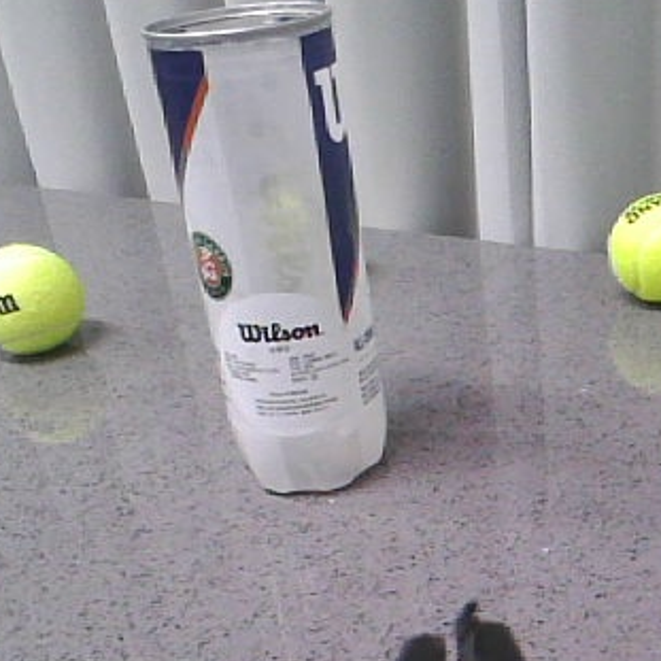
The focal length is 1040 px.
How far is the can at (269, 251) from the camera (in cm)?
42.6
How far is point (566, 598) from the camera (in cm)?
41.0
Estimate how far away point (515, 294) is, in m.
0.69
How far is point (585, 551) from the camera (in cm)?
43.6
